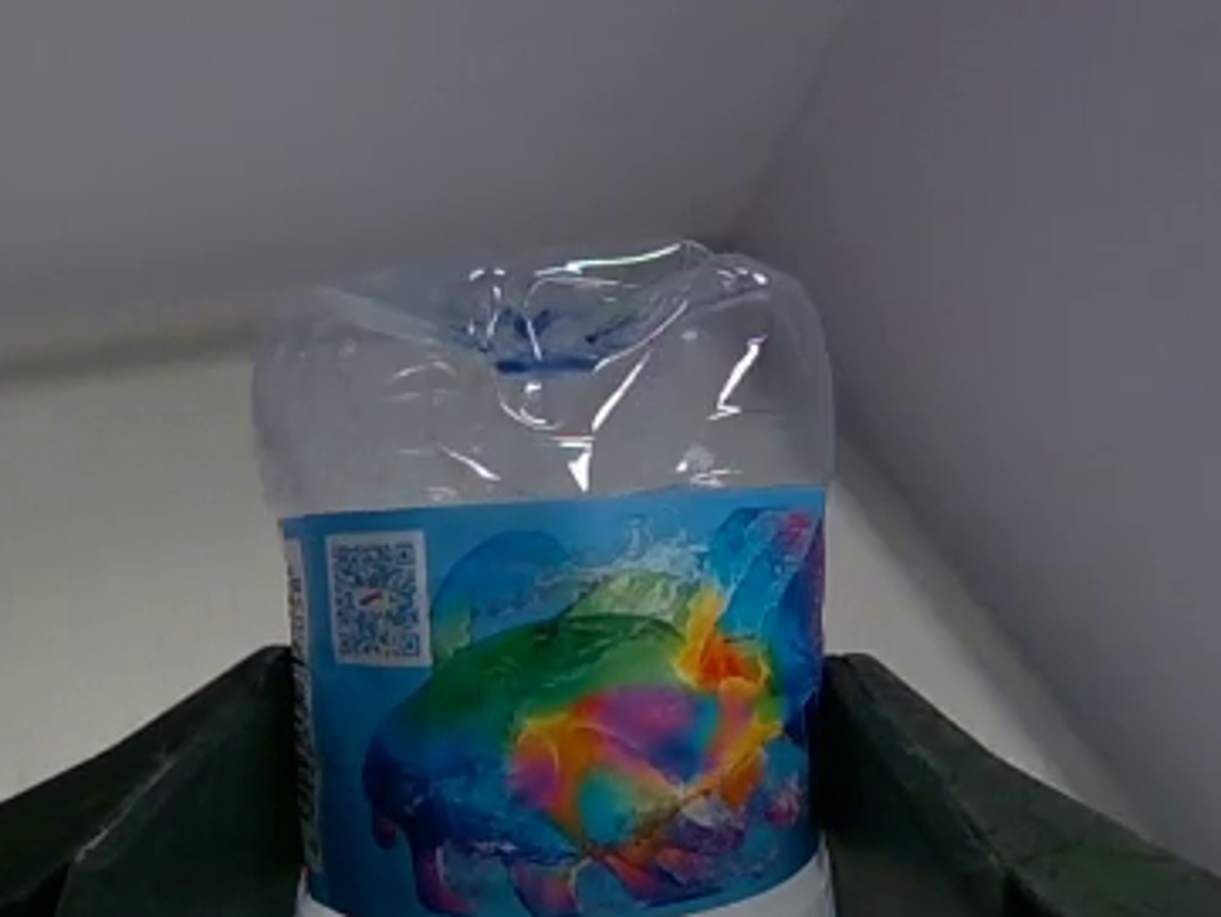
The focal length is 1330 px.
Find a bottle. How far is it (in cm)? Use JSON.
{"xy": [546, 478], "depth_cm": 12.0}
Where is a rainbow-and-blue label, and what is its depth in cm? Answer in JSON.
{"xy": [559, 698], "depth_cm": 11.5}
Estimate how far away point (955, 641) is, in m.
0.728
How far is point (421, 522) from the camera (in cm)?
11.7
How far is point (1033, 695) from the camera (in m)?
0.725
